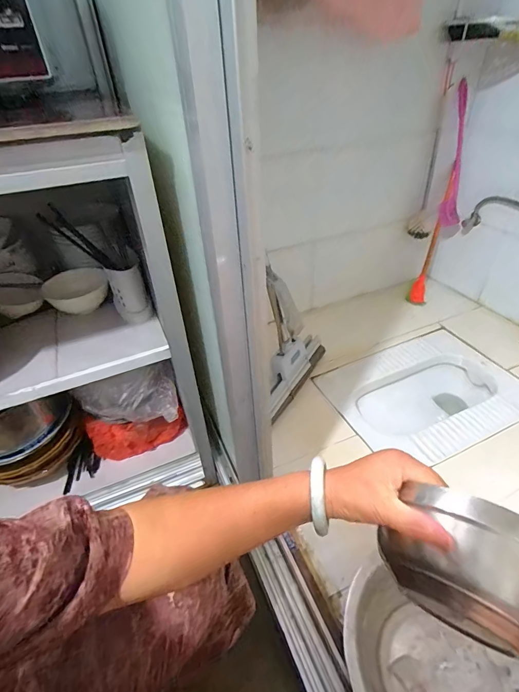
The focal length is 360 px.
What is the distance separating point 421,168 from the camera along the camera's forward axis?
123.1cm

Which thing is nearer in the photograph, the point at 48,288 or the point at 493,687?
the point at 493,687

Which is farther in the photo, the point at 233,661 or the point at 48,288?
the point at 48,288

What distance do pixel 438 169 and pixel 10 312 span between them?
1355mm

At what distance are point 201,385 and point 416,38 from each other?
1063 millimetres

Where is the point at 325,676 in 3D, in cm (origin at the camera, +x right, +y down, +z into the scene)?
(10.8, 54.0, 59.2)

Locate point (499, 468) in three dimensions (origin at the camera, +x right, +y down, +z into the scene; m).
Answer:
(0.614, 0.313, 0.927)

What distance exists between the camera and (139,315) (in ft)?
2.64

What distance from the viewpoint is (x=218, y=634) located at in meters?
0.54

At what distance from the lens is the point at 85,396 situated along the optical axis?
2.468 ft

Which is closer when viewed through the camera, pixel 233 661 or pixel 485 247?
pixel 233 661

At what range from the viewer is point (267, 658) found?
674 millimetres

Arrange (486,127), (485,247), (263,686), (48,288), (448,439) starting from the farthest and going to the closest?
(485,247) → (486,127) → (448,439) → (48,288) → (263,686)

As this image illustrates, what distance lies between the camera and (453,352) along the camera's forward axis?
4.072 feet

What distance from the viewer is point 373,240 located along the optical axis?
1367 mm

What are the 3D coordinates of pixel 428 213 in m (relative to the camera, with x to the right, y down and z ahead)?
(0.619, -0.487, 1.331)

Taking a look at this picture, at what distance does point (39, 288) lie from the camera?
80.6 cm

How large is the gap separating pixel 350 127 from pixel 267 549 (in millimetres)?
1121

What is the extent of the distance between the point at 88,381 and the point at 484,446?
99.3cm

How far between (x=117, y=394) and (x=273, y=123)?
0.76 m

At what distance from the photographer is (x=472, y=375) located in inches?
47.40

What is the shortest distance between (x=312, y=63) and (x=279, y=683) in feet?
4.15

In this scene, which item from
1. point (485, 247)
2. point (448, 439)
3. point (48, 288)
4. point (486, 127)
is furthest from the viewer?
point (485, 247)
